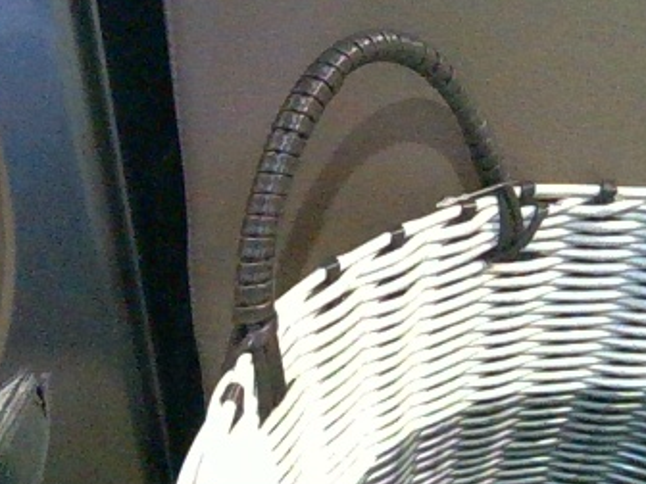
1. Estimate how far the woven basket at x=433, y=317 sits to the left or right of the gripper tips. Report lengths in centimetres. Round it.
My estimate is 6 centimetres to the right.
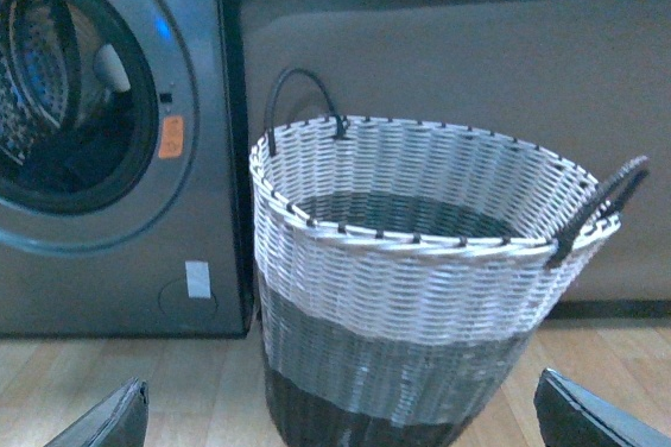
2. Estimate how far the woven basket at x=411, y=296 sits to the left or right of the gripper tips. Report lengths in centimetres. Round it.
My estimate is 11 centimetres to the right.
